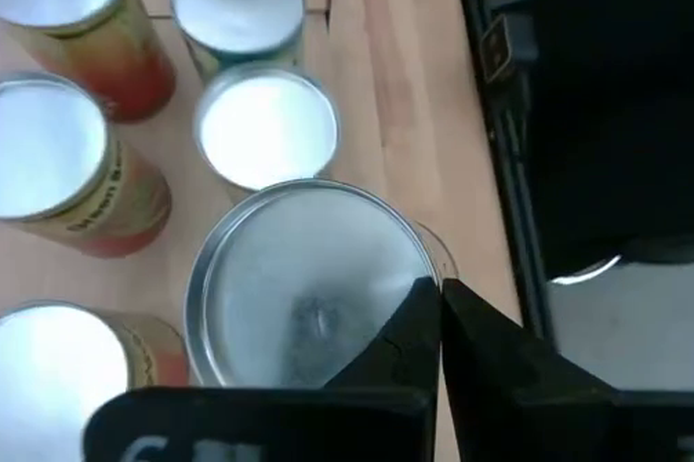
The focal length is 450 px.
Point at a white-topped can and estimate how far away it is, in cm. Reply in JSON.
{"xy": [266, 116], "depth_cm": 21.7}
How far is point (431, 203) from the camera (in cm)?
37.1
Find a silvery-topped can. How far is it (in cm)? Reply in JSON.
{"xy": [239, 4], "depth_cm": 22.9}
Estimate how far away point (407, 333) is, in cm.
7.6
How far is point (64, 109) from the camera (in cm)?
19.6
